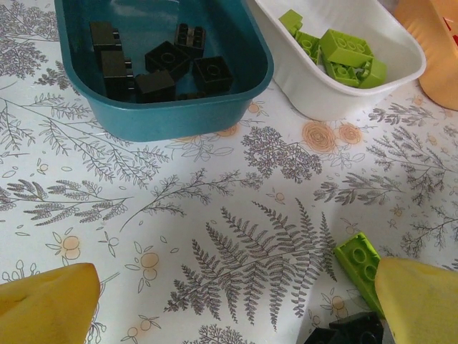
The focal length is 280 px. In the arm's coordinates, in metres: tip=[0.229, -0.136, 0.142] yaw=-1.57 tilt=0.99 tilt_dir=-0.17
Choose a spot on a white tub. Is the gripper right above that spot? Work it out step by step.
White tub: at (322, 98)
Spot straight below the gripper: (191, 303)
Gap right in the picture ≈ 0.110 m
Gap up in the picture ≈ 0.180 m
Picture right, in the arm's axes = (cos(yaw), sin(yaw)) = (cos(-1.57), sin(-1.57)) = (0.001, -1.000)
Picture up, in the arm's axes = (-sin(yaw), cos(yaw)) = (1.000, 0.001)
Move = gap right * picture right + gap up * picture up = 0.110 * (0.001, -1.000) + 0.180 * (1.000, 0.001) = (0.180, -0.110) m
Goal = tip + move = (0.229, -0.136) + (0.180, -0.110) = (0.409, -0.246) m
Length of the move = sqrt(0.180^2 + (-0.110)^2) = 0.211 m
Lined up (within 0.02 m)? 0.211 >= 0.02, so no
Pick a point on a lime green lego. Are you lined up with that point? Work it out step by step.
Lime green lego: at (373, 75)
Spot straight below the gripper: (191, 303)
Gap right in the picture ≈ 0.189 m
Gap up in the picture ≈ 0.238 m
Picture right, in the arm's axes = (cos(yaw), sin(yaw)) = (cos(-1.57), sin(-1.57)) = (0.001, -1.000)
Picture up, in the arm's axes = (-sin(yaw), cos(yaw)) = (1.000, 0.001)
Move = gap right * picture right + gap up * picture up = 0.189 * (0.001, -1.000) + 0.238 * (1.000, 0.001) = (0.238, -0.189) m
Goal = tip + move = (0.229, -0.136) + (0.238, -0.189) = (0.467, -0.325) m
Length of the move = sqrt(0.238^2 + (-0.189)^2) = 0.304 m
Lined up (within 0.02 m)? 0.304 >= 0.02, so no
